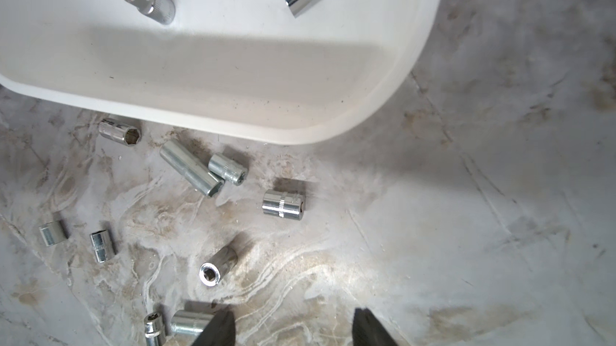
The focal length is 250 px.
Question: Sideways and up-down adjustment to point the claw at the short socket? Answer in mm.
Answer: 9 millimeters to the left; 4 millimeters up.

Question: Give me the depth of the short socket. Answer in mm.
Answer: 161 millimeters.

